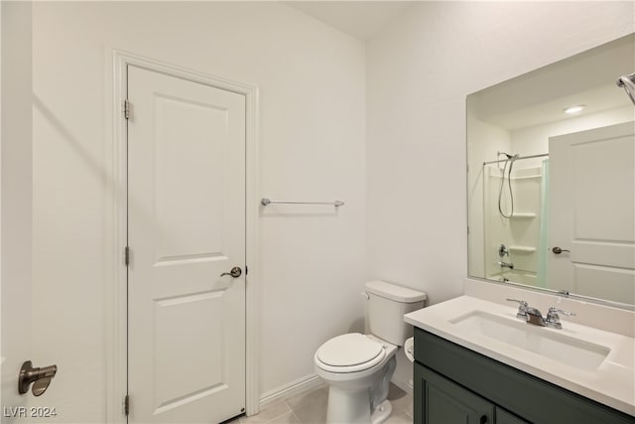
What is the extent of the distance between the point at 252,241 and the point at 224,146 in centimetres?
60

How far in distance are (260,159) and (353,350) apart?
4.27 feet

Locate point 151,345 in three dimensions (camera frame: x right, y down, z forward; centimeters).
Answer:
(-88, 70, 149)

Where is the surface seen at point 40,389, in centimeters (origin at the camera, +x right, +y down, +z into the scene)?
(-56, 36, 57)

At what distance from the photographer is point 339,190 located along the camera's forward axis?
2197mm

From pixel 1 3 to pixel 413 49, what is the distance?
2.04 meters

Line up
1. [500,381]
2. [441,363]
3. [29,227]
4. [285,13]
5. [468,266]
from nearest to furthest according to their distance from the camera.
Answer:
1. [29,227]
2. [500,381]
3. [441,363]
4. [468,266]
5. [285,13]

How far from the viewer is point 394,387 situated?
81.3 inches

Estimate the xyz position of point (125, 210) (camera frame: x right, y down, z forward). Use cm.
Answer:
(-97, -1, 143)

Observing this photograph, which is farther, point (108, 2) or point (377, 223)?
point (377, 223)

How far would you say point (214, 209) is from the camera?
1667 millimetres

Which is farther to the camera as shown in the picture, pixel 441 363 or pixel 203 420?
pixel 203 420

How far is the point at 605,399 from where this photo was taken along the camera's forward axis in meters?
0.78

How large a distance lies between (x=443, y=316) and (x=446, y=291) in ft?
1.51

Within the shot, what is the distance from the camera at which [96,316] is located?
137 centimetres

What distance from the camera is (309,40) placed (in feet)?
6.70

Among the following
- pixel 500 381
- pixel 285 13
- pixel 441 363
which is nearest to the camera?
pixel 500 381

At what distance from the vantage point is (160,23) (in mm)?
1519

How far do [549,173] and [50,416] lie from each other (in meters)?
2.57

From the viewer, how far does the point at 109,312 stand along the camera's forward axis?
54.9 inches

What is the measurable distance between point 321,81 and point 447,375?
6.41 ft

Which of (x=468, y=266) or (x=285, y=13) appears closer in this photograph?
(x=468, y=266)

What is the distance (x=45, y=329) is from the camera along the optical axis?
1269 mm
